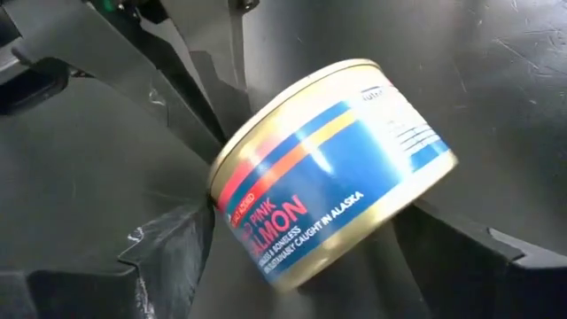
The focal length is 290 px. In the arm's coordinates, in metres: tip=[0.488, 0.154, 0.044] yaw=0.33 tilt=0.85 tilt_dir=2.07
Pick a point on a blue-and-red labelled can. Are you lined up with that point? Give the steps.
Blue-and-red labelled can: at (337, 154)
Where the gripper would land if lowered vertically: (309, 206)
Offset right in the picture ≈ 0.012 m
Offset up in the picture ≈ 0.005 m
Picture right, in the arm's axes = (cos(yaw), sin(yaw)) = (cos(0.33), sin(0.33)) = (0.946, 0.324)
Picture up, in the arm's axes = (-sin(yaw), cos(yaw)) = (-0.324, 0.946)
Move = offset right × picture right + offset up × picture up = 0.012 × (0.946, 0.324) + 0.005 × (-0.324, 0.946) = (0.010, 0.009) m
Goal = tip + move = (0.488, 0.154) + (0.010, 0.009) = (0.498, 0.163) m
Distance to move = √(0.010² + 0.009²) = 0.013 m
Lined up (within 0.02 m)? 0.013 < 0.02, so yes
